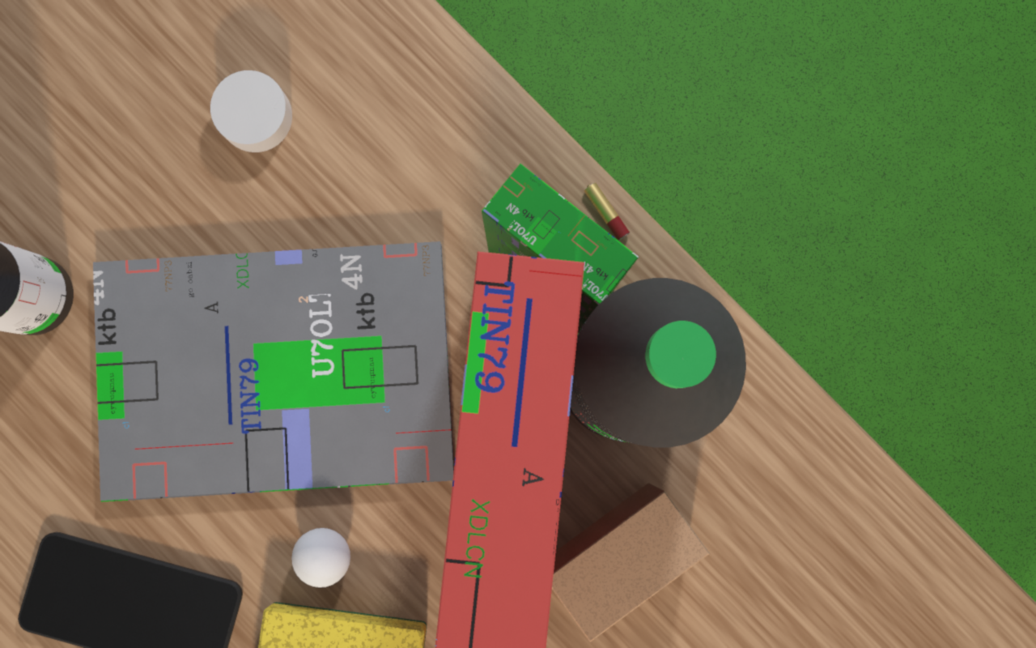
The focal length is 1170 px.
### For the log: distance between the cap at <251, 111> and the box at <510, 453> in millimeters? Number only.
394

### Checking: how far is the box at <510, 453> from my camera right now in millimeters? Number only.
548

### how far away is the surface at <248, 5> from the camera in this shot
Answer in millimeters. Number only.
858

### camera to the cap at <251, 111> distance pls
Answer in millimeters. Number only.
825

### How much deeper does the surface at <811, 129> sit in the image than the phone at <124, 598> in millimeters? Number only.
836

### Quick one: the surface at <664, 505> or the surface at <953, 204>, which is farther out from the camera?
surface at <953, 204>

